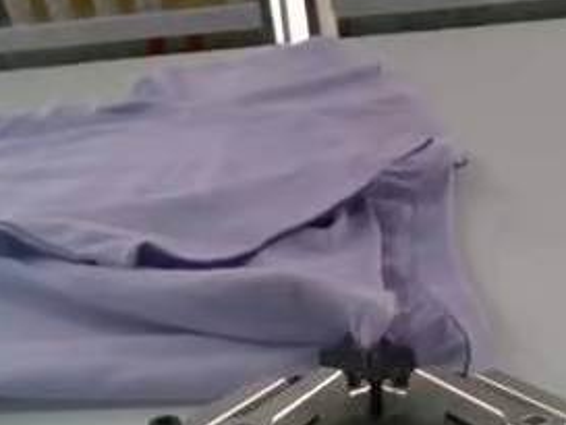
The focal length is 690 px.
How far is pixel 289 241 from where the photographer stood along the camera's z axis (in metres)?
0.315

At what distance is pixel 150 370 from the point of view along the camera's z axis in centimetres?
26.9

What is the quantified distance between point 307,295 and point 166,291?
55 mm

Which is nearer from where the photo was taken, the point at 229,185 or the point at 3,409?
the point at 3,409

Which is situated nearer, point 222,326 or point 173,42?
point 222,326

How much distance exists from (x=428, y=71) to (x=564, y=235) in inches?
8.93

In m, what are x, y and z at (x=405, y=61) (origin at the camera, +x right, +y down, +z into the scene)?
(0.093, -0.114, 0.511)

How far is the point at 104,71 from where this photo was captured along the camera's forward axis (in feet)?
1.949

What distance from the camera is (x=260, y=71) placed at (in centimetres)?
52.4

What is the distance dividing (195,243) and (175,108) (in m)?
0.184

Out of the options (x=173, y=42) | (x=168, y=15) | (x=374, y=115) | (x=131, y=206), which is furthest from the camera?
(x=173, y=42)

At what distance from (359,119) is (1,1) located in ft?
3.083

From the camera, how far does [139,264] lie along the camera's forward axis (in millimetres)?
313

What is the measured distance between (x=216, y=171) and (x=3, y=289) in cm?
13.0

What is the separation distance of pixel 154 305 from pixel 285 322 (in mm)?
52

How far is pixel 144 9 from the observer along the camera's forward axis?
1.118 meters

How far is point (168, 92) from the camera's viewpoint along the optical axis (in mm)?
510

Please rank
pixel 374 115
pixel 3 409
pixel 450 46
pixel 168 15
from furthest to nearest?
pixel 168 15
pixel 450 46
pixel 374 115
pixel 3 409

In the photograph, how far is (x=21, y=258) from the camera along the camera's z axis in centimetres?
32.4

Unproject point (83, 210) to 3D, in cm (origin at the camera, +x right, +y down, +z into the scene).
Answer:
(-10.0, -0.1, 36.1)

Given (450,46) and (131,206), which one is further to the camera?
(450,46)

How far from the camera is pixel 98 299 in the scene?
28.6cm

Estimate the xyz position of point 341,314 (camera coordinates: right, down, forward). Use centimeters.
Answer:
(2.2, 3.8, 25.9)
